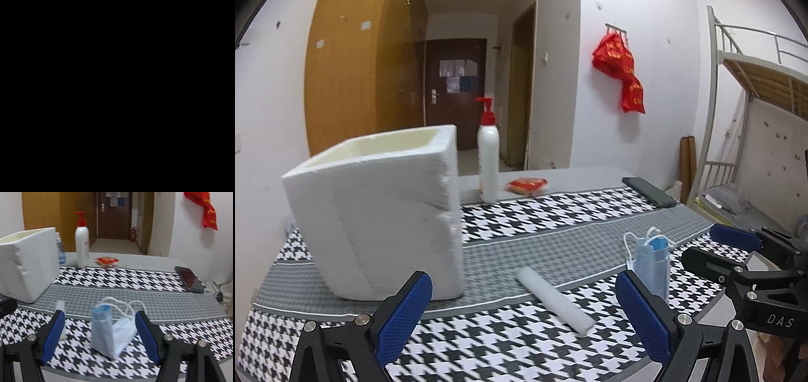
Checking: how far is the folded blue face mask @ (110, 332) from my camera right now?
about 170mm

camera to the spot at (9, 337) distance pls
about 177mm

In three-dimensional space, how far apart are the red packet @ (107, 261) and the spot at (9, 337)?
about 389mm

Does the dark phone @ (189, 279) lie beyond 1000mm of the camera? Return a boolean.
false

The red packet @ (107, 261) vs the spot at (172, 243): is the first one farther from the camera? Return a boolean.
false

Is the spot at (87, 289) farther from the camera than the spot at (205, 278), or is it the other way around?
the spot at (205, 278)

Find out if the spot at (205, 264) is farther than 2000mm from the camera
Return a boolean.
false

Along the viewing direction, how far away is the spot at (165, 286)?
about 378mm

